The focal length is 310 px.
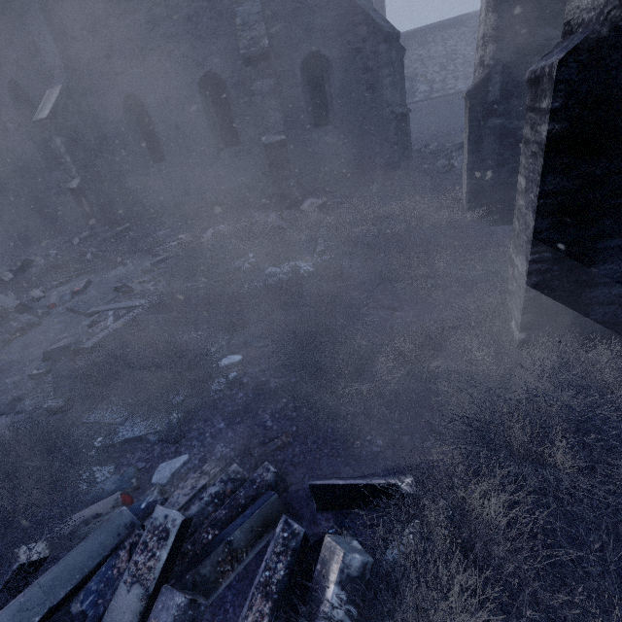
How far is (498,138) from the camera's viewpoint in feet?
17.3

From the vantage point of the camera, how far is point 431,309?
13.0 feet

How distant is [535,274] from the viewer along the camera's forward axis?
2.21 m

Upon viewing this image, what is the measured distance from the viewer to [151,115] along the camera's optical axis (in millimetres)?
9695

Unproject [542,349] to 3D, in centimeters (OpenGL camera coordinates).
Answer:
(185, -31, -249)

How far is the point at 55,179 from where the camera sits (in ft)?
38.0

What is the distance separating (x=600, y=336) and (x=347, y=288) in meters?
3.08

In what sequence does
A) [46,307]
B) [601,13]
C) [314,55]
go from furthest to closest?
1. [314,55]
2. [46,307]
3. [601,13]

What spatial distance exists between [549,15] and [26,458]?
805 cm

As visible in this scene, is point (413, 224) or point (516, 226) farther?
point (413, 224)

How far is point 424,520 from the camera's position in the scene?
1745mm

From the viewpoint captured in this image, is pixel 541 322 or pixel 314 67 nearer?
pixel 541 322

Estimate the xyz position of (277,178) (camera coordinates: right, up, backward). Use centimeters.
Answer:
(-91, 360, -845)

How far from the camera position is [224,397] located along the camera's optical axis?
3059 millimetres

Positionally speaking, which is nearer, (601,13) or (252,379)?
(601,13)

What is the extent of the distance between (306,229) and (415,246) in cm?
309

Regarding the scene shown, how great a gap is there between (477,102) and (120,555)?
276 inches

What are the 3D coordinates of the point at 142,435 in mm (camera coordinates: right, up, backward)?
(-1504, -1114, -2773)

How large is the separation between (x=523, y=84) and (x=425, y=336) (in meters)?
4.72

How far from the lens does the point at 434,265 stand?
13.5 feet

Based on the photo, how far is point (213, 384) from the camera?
3.16 m

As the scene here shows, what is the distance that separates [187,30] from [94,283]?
7072 millimetres

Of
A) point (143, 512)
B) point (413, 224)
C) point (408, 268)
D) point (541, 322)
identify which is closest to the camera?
point (143, 512)
